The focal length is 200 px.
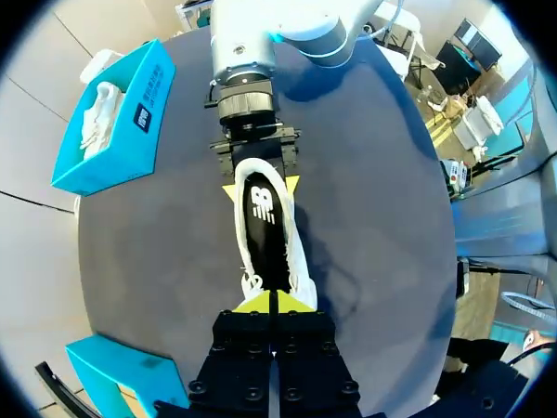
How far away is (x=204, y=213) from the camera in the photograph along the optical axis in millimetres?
335

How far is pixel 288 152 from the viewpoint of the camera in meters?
0.275

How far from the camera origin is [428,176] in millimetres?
330

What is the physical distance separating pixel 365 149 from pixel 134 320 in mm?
613

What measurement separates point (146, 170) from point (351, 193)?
0.408 meters

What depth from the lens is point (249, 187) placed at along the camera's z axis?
0.294 meters

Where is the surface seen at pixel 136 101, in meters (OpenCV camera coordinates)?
(-0.285, -0.222, 0.277)

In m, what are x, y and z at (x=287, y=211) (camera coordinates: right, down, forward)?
(0.011, 0.003, 0.245)

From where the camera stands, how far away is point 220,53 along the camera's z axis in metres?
0.204

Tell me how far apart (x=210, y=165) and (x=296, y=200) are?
0.175m

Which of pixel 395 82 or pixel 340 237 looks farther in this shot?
pixel 395 82

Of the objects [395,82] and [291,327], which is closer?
[291,327]

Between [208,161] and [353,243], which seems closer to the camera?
[353,243]

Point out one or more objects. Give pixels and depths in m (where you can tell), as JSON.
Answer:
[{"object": "shoe", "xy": [300, 267]}, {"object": "black insole", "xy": [266, 221], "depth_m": 0.290}]

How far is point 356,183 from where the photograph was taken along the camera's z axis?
1.094 feet

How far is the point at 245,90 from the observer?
0.667ft

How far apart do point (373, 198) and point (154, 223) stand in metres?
0.422

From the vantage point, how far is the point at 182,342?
0.288 m
